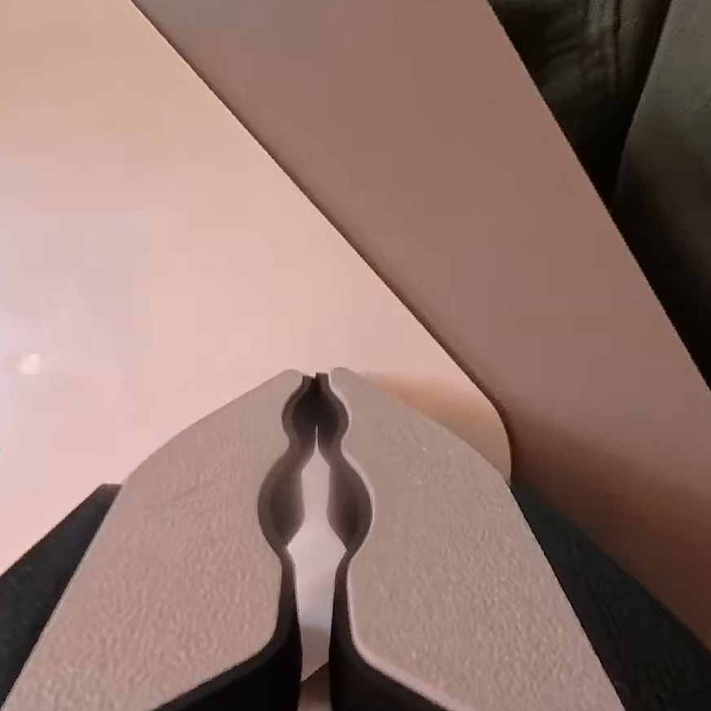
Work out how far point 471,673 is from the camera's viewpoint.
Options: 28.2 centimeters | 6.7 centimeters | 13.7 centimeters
6.7 centimeters
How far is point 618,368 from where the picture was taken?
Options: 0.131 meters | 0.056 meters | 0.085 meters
0.131 meters
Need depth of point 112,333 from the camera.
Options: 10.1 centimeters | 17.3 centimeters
17.3 centimeters
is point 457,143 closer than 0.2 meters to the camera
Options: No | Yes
Yes
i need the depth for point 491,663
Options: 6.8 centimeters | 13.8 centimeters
6.8 centimeters
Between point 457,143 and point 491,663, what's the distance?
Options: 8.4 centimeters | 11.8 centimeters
11.8 centimeters
